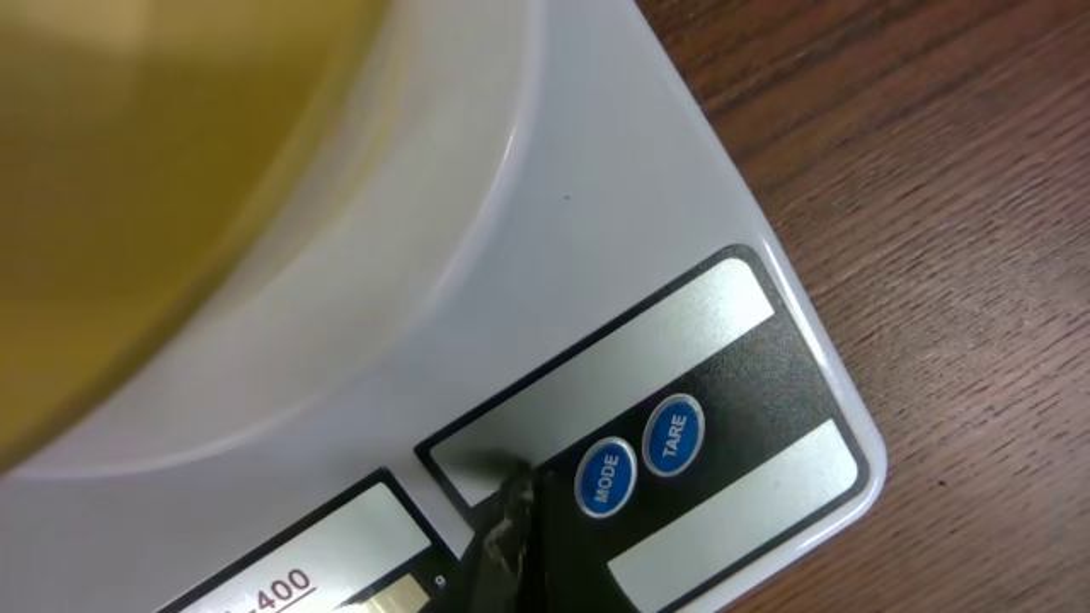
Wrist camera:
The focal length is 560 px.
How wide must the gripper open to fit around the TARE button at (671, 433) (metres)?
Approx. 0.011 metres.
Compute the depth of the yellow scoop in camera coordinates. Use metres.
Approx. 0.075 metres.
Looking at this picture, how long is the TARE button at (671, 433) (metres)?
Approx. 0.016 metres.
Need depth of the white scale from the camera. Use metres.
Approx. 0.097 metres.
